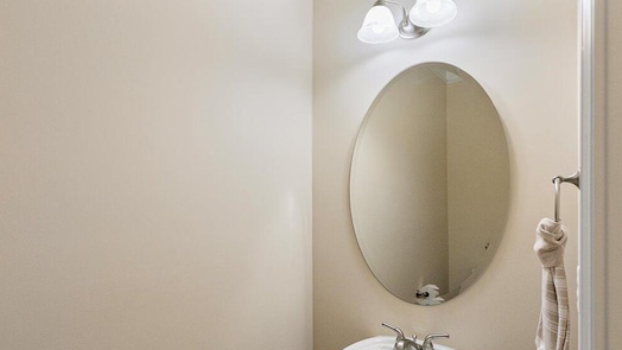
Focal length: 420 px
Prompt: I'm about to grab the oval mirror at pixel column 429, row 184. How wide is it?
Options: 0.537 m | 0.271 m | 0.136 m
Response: 0.537 m

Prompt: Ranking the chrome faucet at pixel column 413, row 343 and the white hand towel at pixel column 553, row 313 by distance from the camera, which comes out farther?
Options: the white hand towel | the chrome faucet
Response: the chrome faucet

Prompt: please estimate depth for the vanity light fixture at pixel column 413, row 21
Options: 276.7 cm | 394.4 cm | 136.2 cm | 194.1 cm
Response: 136.2 cm

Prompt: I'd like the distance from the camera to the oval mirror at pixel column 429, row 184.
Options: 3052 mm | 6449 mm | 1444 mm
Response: 1444 mm

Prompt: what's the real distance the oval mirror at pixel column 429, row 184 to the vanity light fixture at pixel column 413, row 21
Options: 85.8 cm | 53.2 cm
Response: 53.2 cm

